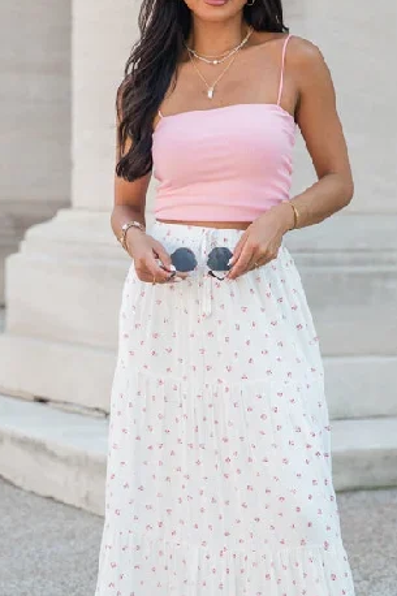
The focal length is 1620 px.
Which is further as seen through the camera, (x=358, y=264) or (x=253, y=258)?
(x=358, y=264)

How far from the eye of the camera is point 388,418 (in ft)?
22.5

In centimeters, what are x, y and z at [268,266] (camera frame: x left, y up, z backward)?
(-15, 7, -350)

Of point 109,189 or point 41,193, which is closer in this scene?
point 109,189

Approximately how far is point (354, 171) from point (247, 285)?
3.79 m

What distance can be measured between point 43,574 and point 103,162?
280 centimetres

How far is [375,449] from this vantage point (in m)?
6.31

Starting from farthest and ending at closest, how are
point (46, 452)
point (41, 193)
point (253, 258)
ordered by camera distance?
1. point (41, 193)
2. point (46, 452)
3. point (253, 258)

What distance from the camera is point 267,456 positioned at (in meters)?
3.41

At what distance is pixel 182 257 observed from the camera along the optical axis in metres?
3.38

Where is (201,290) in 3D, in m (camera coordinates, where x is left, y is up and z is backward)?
(-0.01, 0.02, -3.47)

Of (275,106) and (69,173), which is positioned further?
(69,173)

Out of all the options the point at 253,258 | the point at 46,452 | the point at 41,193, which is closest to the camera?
the point at 253,258

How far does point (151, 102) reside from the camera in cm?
355

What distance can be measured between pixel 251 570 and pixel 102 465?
2.78m

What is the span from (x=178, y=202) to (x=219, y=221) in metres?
0.10

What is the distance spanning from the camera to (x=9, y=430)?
6844mm

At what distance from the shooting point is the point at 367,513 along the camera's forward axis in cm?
603

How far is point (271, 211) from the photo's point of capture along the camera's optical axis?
340 cm

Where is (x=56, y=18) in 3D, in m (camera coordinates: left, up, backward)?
(0.91, 1.78, -10.37)

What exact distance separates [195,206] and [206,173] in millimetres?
77

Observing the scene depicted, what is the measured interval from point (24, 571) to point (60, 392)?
203 centimetres

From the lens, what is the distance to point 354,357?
6968 millimetres
